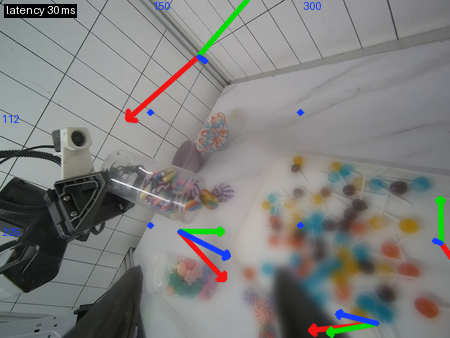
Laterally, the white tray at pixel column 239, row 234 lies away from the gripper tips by 0.062 m right.
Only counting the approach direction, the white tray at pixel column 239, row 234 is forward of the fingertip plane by 0.218 m.
